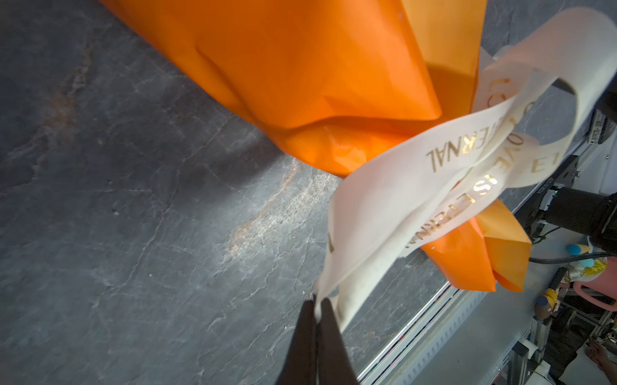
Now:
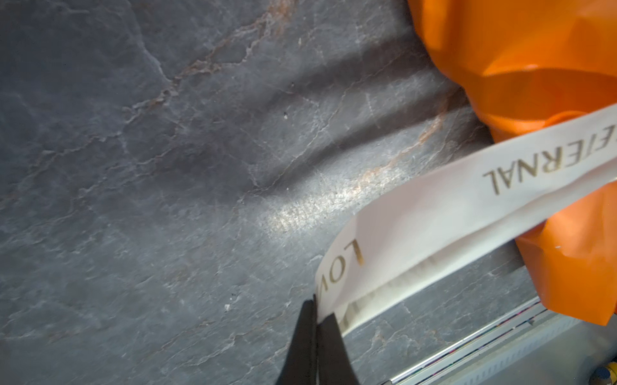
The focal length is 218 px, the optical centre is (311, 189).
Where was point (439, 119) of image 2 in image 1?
[296, 162]
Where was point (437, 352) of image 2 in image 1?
[385, 346]
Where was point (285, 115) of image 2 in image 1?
[115, 212]
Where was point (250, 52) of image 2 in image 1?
[39, 169]
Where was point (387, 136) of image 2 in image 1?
[245, 193]
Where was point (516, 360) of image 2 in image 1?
[464, 321]
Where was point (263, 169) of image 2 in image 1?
[111, 268]
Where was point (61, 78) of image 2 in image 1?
out of view
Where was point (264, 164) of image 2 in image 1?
[110, 262]
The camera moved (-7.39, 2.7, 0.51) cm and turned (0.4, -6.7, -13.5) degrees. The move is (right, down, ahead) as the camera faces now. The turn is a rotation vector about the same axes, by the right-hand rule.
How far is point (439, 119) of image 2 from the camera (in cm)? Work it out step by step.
Match in image 1: (296, 162)
Lens distortion: small
With the camera's turn undone = (296, 162) rotated by (-0.4, 6.7, 13.5) degrees = (328, 164)
Parallax in x = 328 - 439 = -111 px
Pixels from centre = 328 - 311 = 17 px
Depth = (focal length × move right - pixels from centre × move ahead) / parallax = (218 × (-7.39) - 17 × 0.51) / (-111) = (-1611.02 - 8.67) / (-111) = -1619.69 / (-111) = 14.6 cm
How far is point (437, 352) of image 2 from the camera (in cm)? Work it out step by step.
Match in image 1: (385, 346)
Lens distortion: small, but non-square pixels can throw off triangulation
Depth ≈ 26.5 cm
